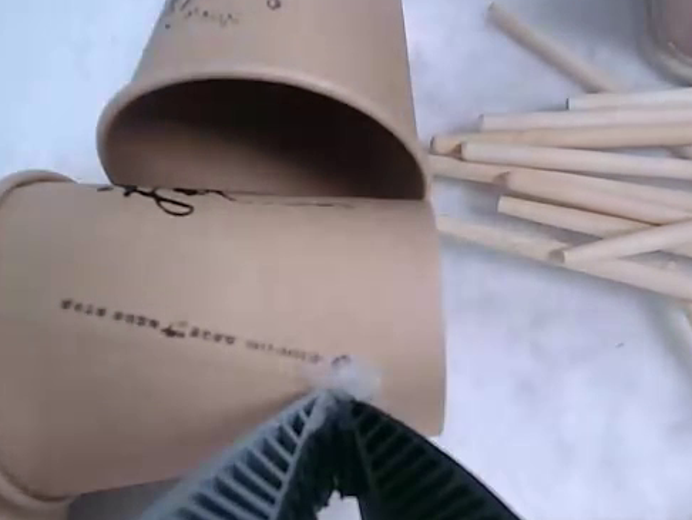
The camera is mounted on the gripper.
From where the picture was taken, the point at <574, 221> is about 17 centimetres away.
When the point at <571, 90> and the point at <153, 332> are compared by camera distance, the farther is the point at <571, 90>.
Of the point at <372, 57> and the point at <208, 373>, the camera is closer to the point at <208, 373>.
The direct distance between the point at <574, 221> and the point at <538, 43> works out to 6 centimetres.
Measured from the camera, the point at <538, 43> is 19 centimetres away.
From where the picture was taken, the point at <560, 161> is about 18 centimetres away.
The distance from the point at <208, 373> to the point at <560, 161> is 11 centimetres.
